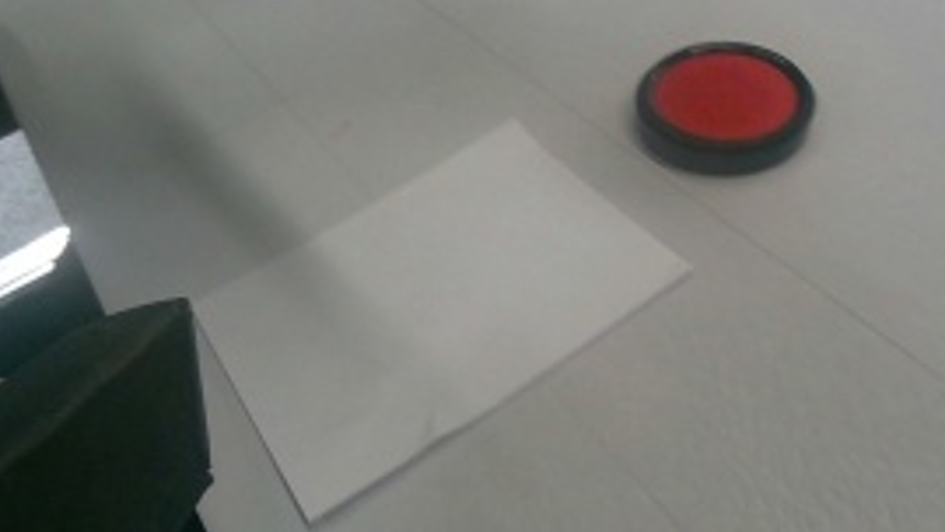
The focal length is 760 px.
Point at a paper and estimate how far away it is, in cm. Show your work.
Pixel: (446, 309)
Endpoints: (249, 414), (614, 206)
Size in pixels = √((614 - 249)² + (414 - 206)²) = 420 px
True size ≈ 14.7 cm
Distance from the camera = focal length × true size / size in pixels = 760 × 14.7 / 420 = 26.6 cm
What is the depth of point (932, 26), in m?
0.331
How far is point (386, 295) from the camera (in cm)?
27.1
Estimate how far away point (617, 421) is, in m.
0.230
